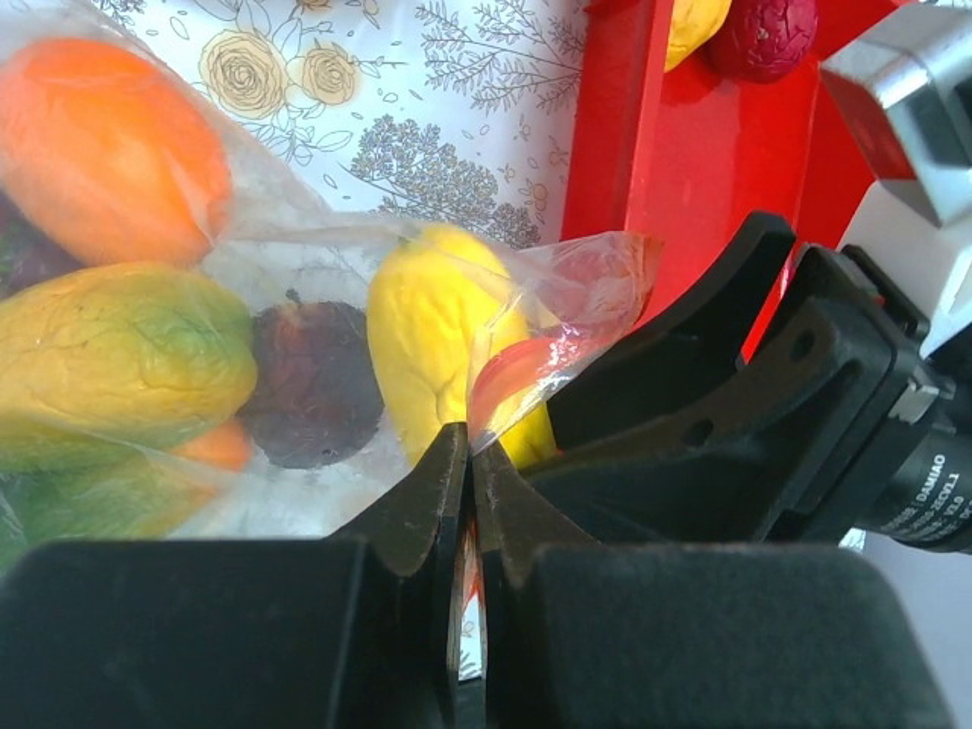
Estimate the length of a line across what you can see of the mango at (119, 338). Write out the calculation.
True span ≈ 6.6 cm
Endpoints: (112, 266), (131, 453)
Span in pixels = √((131 − 112)² + (453 − 266)²) = 188 px
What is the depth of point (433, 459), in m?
0.116
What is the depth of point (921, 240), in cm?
14.5
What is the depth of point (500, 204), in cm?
35.7
